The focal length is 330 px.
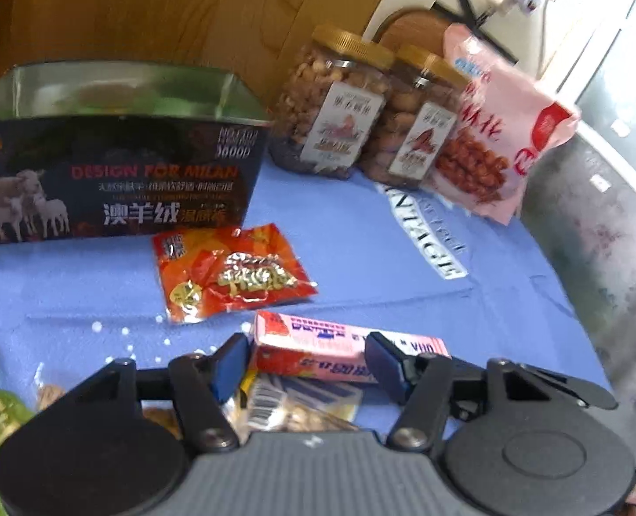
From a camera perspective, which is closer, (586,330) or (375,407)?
(375,407)

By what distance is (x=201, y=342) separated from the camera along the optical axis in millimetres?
160

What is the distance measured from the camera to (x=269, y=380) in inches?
6.32

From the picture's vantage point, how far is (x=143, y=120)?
14.3cm

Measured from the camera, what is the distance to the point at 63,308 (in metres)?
0.132

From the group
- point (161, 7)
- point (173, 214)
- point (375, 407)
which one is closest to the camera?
point (375, 407)

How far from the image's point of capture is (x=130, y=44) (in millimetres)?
244

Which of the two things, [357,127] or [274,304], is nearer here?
[274,304]

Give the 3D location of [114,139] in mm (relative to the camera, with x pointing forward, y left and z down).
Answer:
(141, 107, -63)

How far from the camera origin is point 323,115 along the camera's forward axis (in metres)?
0.298

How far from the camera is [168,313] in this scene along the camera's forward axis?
0.162 metres

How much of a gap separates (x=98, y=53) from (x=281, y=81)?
0.726ft

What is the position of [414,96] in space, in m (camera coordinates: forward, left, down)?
(0.319, -0.107, -0.178)

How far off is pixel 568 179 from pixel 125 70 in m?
0.711

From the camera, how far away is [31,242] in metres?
0.147

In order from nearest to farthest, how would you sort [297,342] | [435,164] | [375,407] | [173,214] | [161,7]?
[297,342] → [375,407] → [173,214] → [161,7] → [435,164]

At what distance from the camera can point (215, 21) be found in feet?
0.871

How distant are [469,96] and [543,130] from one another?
131 millimetres

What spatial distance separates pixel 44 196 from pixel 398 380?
202 mm

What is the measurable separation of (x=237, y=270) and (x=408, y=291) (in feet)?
0.458

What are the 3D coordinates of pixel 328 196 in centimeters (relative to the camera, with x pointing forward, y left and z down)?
(32.1, -1.0, -6.1)

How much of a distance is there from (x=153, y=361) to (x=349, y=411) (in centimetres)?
10.8

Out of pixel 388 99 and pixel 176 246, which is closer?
pixel 176 246
